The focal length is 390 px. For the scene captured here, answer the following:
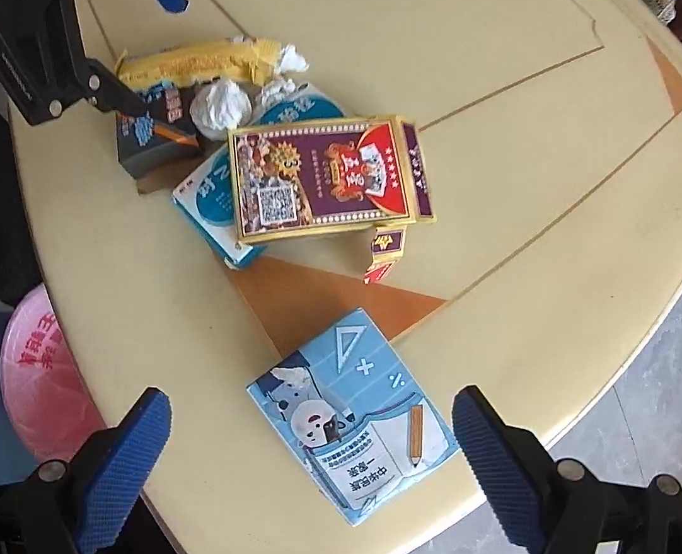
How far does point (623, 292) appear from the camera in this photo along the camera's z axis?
0.231m

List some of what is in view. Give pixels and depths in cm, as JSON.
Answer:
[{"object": "pink stool", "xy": [43, 389], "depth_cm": 43.1}, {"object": "light blue box", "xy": [352, 415], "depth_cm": 16.7}]

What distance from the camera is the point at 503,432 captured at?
84 mm

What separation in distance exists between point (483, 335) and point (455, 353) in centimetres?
2.1

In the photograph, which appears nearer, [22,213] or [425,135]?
[425,135]

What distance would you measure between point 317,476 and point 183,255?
149mm

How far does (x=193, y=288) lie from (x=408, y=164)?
0.143 m

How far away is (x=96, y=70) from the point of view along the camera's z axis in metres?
0.142

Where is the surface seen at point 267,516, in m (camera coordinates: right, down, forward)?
(-0.041, 0.141, 0.194)

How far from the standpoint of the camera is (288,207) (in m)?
0.189

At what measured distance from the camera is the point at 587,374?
219 mm

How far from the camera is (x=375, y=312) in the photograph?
0.221 meters

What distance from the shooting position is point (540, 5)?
0.950ft

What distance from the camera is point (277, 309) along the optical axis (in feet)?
0.718

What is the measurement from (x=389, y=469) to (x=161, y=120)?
0.775 feet

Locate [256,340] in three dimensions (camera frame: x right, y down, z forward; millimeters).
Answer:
(-48, 36, 215)

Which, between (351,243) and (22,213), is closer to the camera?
(351,243)
